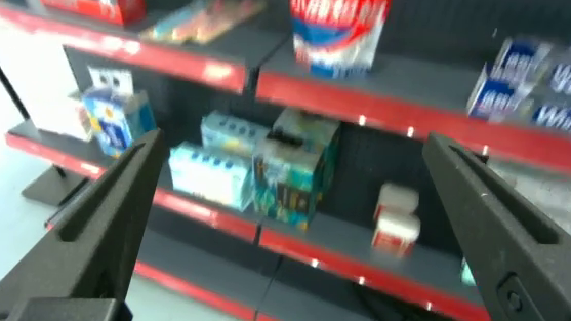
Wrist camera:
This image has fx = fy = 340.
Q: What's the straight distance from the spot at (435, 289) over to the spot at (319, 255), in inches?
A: 9.3 inches
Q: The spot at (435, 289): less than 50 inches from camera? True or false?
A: True
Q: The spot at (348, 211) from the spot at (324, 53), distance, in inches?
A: 17.4 inches
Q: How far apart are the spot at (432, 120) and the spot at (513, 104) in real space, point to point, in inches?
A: 3.6 inches
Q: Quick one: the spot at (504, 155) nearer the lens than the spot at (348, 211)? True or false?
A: True
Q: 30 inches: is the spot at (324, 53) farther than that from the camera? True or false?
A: False
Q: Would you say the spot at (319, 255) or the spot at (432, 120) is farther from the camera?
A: The spot at (319, 255)
